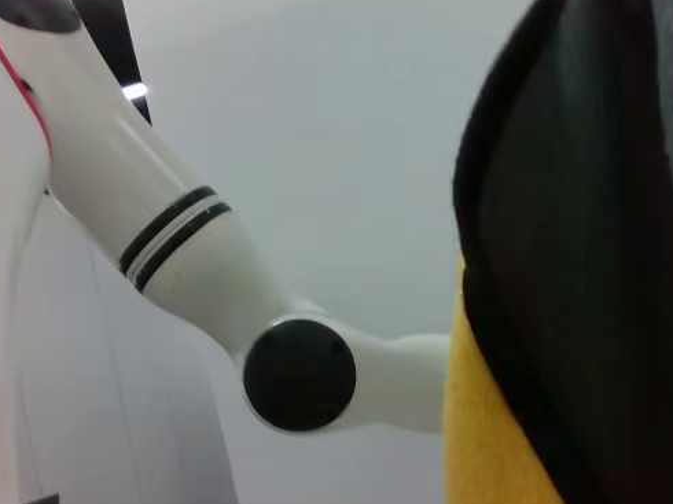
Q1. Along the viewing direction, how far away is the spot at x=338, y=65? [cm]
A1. roughly 79.4cm

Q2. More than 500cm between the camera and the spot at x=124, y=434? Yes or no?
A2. no

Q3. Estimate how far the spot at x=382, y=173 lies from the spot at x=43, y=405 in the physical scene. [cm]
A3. roughly 168.2cm

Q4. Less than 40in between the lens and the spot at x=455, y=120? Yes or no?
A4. yes

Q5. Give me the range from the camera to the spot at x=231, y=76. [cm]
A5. roughly 82.2cm

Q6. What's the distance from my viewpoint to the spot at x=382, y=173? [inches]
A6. roughly 30.3in

